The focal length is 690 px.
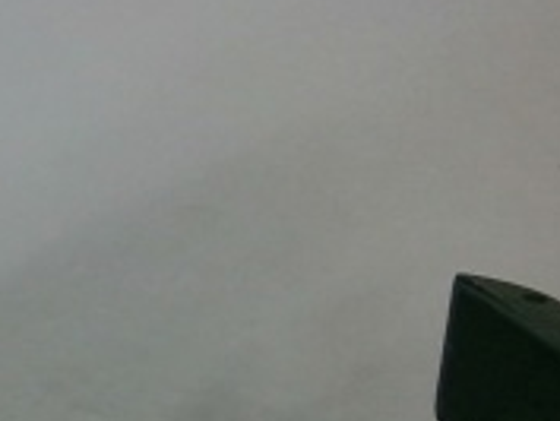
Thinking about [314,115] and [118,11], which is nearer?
[314,115]

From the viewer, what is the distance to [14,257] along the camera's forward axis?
6.19 inches

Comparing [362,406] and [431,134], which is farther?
[431,134]

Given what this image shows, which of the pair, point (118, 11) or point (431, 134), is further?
point (118, 11)

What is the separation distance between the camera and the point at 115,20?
0.686 feet

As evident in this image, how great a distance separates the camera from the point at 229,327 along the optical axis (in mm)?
150

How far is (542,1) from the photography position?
0.22 meters

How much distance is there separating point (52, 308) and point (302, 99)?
88 millimetres

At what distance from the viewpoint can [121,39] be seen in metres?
0.20

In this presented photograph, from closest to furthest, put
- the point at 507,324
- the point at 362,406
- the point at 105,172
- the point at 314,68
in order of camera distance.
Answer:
1. the point at 507,324
2. the point at 362,406
3. the point at 105,172
4. the point at 314,68

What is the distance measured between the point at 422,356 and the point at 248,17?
11.4 cm

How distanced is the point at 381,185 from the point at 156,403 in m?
0.08

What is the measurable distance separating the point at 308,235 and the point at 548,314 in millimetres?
81

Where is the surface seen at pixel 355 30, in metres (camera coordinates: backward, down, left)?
(-0.209, -0.051, -0.020)

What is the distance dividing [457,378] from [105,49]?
5.72 inches

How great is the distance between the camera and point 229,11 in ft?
0.70

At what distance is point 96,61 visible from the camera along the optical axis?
0.651 feet

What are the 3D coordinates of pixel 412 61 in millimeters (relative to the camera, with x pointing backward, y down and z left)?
(-202, -40, -34)

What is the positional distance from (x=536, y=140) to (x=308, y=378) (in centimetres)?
8.6

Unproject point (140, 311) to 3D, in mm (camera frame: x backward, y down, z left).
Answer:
(-151, 23, 31)

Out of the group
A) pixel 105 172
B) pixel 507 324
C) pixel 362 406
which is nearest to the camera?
pixel 507 324

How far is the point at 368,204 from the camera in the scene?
17.2 centimetres

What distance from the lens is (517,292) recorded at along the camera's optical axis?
9.5 centimetres
